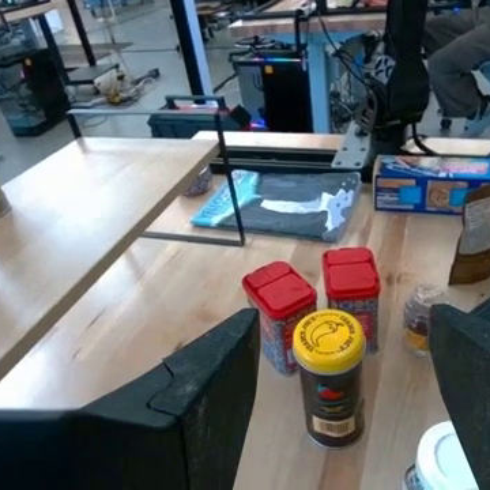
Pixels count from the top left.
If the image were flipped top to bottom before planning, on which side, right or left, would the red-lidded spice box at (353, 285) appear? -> Right
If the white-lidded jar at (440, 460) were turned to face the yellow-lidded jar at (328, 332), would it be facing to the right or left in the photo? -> Left
